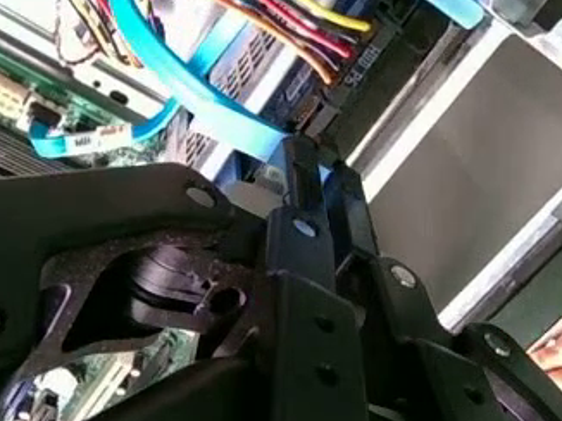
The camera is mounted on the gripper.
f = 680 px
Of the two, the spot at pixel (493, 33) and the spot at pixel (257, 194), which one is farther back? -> the spot at pixel (493, 33)
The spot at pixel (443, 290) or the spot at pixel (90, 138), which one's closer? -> the spot at pixel (443, 290)
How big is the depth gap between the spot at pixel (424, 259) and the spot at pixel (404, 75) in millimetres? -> 80 mm
